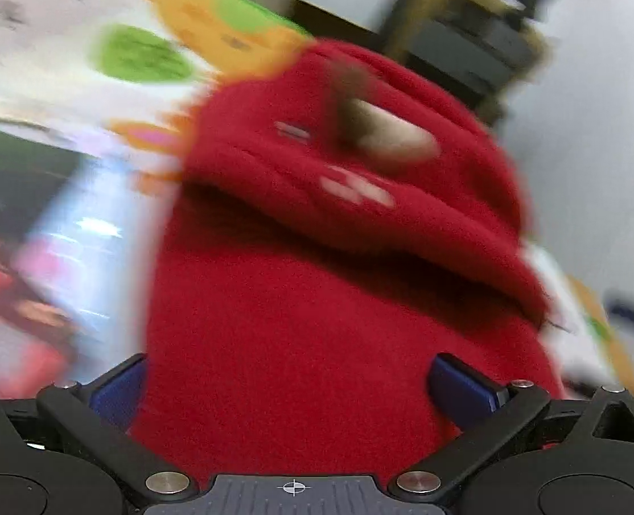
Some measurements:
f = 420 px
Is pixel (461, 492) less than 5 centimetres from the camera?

no

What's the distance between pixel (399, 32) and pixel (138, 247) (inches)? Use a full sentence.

Pixel (138, 247) lies at a distance from pixel (399, 32) of about 37.7 inches.

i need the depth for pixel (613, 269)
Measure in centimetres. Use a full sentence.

The distance from the camera to pixel (613, 269) is 85.4 centimetres.

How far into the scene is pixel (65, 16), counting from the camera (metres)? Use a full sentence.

Pixel (65, 16) sits 0.359 metres from the camera.

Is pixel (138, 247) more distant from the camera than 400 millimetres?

no

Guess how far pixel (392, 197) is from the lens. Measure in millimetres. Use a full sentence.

In this image, the depth of pixel (392, 197) is roughly 171 millimetres.

